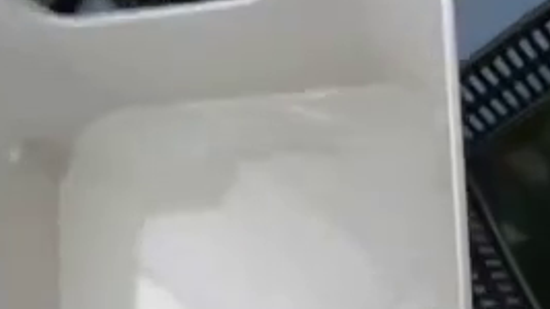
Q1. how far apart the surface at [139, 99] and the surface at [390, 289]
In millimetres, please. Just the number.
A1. 91

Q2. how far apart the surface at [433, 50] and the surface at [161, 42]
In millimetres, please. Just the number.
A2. 67

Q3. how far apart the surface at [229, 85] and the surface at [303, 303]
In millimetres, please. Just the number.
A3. 63

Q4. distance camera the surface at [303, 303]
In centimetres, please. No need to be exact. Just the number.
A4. 18

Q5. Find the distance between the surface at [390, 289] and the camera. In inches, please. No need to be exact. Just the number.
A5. 7

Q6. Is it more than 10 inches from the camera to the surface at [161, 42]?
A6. No

